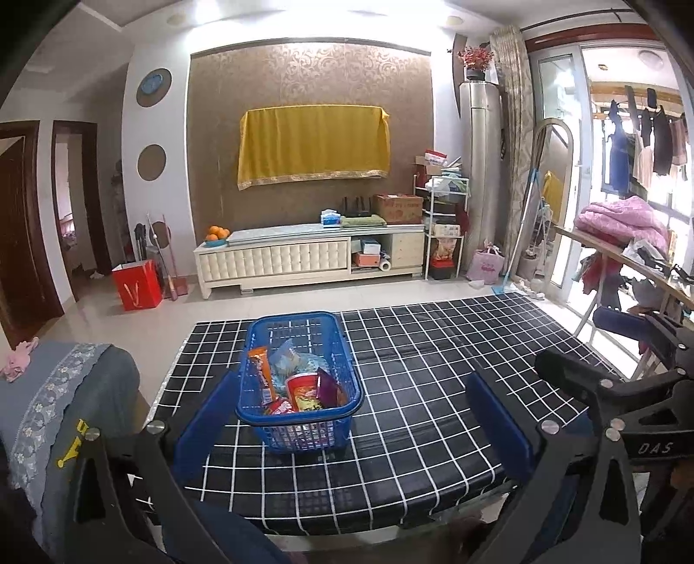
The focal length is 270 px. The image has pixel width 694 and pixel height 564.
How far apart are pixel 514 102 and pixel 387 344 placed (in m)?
2.28

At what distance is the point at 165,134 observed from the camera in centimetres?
149.8

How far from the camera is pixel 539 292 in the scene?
5.982 feet

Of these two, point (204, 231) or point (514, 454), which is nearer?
point (514, 454)

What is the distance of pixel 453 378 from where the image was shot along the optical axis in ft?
1.75

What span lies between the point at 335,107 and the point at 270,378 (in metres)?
2.01

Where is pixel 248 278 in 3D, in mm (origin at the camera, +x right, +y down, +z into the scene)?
(-748, -96, 1838)

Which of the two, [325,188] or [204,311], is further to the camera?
[325,188]

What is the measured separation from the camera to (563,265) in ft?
5.38

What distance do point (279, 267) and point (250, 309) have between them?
373 millimetres

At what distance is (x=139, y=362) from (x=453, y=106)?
10.119 ft

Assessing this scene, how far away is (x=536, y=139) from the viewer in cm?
157.9

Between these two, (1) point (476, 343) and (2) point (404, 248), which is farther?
(2) point (404, 248)

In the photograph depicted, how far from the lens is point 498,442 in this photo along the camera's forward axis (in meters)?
0.08

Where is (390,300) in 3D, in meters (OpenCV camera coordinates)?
(0.263, 0.061, 1.804)

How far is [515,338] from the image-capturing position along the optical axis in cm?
64.4

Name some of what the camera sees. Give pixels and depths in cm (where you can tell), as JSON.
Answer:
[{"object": "orange bar", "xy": [260, 369], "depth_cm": 42.3}, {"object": "white TV cabinet", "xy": [312, 256], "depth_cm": 187.8}, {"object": "red cup", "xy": [304, 391], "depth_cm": 44.4}, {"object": "clothes rack", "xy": [629, 260]}, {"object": "red bag", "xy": [137, 284], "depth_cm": 155.6}, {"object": "grey cushioned seat", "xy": [65, 391]}]

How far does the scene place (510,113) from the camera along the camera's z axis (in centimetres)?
157.4
